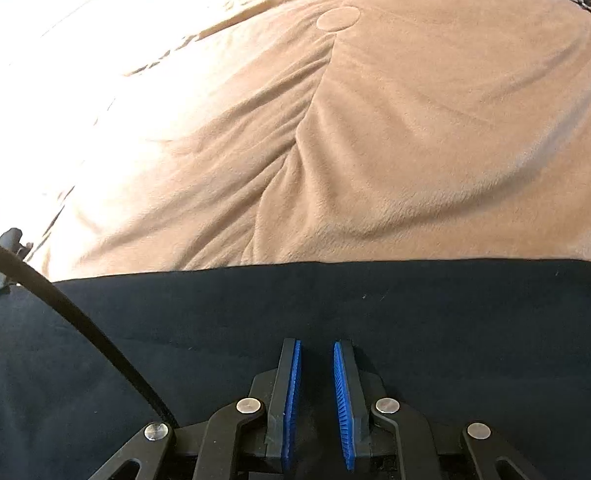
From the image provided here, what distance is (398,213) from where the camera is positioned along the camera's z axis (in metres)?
0.131

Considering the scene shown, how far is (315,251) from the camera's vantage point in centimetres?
13.9

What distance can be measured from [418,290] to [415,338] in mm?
19

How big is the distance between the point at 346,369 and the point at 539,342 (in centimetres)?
8.0

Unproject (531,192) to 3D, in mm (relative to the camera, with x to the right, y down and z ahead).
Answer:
(108, -25, 113)

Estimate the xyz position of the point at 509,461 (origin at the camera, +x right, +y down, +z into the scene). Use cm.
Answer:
(4.9, 5.0, 4.6)

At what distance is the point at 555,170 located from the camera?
110 millimetres

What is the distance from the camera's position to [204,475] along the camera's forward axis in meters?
0.050

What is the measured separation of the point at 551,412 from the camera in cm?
7.5

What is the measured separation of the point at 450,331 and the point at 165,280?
0.139 m

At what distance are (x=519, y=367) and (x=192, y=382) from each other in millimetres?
139

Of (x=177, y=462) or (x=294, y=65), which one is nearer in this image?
(x=177, y=462)

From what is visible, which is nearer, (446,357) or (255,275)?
(446,357)

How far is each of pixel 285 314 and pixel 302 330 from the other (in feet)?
0.035

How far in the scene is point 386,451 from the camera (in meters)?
0.062

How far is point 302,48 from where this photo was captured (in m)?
0.233

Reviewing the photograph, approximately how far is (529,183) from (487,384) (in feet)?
0.304

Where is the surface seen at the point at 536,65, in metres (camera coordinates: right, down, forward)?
(0.154, -0.124, 0.136)

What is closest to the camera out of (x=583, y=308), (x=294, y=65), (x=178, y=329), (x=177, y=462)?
(x=177, y=462)

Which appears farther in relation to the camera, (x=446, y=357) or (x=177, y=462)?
(x=446, y=357)

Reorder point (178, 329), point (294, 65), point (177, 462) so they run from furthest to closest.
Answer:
1. point (294, 65)
2. point (178, 329)
3. point (177, 462)

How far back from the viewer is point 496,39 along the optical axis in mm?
161

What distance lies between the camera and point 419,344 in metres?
0.108
